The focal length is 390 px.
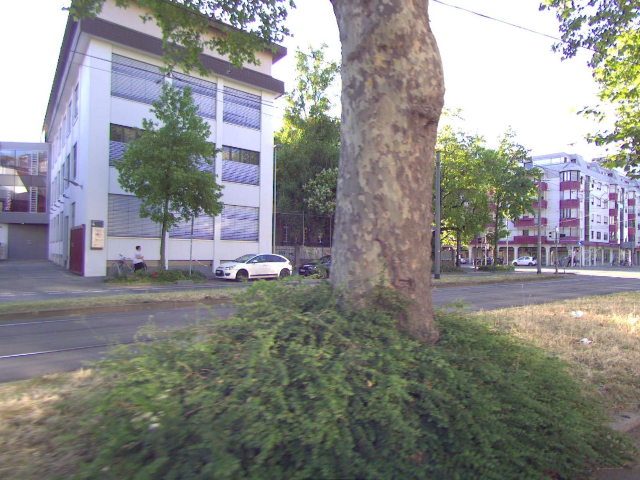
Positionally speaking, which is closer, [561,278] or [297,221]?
[561,278]

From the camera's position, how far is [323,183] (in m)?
31.5

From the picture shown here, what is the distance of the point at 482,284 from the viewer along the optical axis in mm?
18117

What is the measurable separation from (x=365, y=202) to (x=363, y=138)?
49 cm

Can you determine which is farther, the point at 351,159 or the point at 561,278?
the point at 561,278

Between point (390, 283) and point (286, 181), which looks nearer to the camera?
point (390, 283)

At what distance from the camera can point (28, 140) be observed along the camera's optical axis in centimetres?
4301

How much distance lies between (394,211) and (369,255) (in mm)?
394

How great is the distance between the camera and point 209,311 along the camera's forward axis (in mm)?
9934

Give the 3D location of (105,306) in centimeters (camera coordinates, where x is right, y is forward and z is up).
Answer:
(-523, 991, -156)

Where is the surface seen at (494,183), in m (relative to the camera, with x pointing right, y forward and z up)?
(16.82, 37.03, 5.29)

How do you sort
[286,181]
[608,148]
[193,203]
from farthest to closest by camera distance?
[286,181]
[193,203]
[608,148]

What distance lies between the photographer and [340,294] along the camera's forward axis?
3167 millimetres

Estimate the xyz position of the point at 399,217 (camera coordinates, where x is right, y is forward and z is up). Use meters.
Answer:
(0.63, 3.07, 0.17)

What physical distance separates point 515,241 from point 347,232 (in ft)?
231

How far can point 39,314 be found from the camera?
9.16 m

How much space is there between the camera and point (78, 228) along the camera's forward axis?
22.3 meters

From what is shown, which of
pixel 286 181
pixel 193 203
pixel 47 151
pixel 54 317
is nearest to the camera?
pixel 54 317

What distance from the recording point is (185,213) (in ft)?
65.6

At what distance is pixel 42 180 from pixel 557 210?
227ft

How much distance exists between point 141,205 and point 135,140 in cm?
349

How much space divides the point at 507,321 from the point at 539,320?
2.09 ft

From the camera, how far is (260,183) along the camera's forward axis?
27568mm
